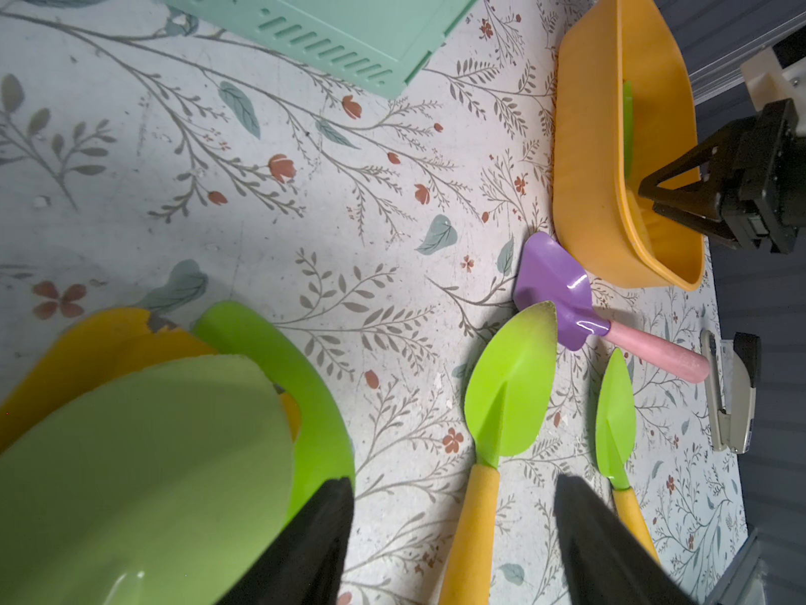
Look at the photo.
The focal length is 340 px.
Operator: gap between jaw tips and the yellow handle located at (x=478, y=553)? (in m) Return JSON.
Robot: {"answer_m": 0.101}
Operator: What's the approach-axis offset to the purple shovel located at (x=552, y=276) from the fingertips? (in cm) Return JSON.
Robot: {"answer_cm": 18.3}
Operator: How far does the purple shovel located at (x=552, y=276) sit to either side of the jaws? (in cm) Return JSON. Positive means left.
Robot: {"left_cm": -8.1}
